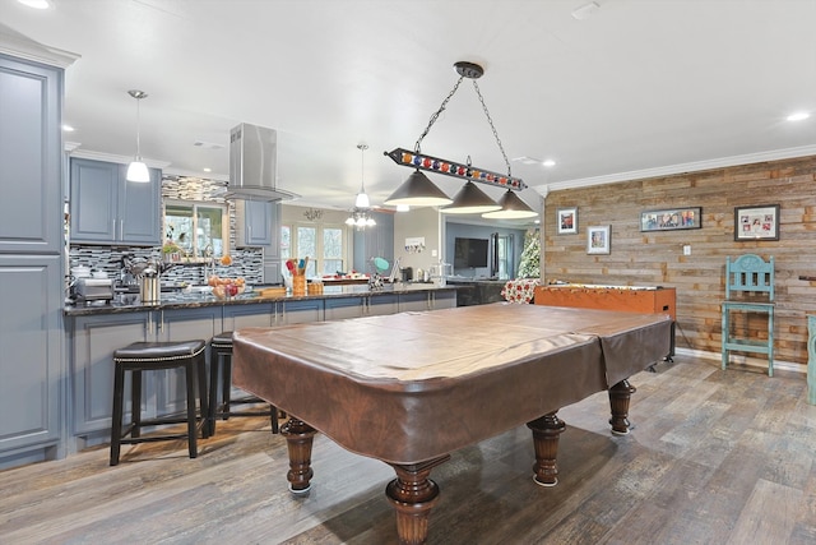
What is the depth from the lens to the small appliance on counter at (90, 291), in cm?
280.9
